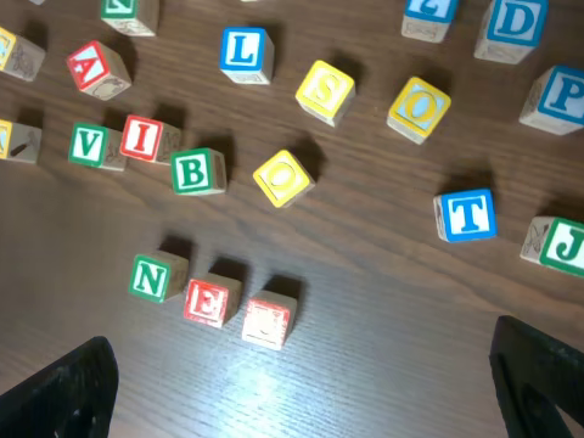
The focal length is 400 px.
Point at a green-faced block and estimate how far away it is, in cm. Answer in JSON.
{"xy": [576, 239], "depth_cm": 23.4}
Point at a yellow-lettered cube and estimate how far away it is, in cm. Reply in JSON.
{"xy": [284, 180], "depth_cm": 26.8}
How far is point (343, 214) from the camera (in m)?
0.291
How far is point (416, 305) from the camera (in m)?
0.282
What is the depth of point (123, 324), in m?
0.328
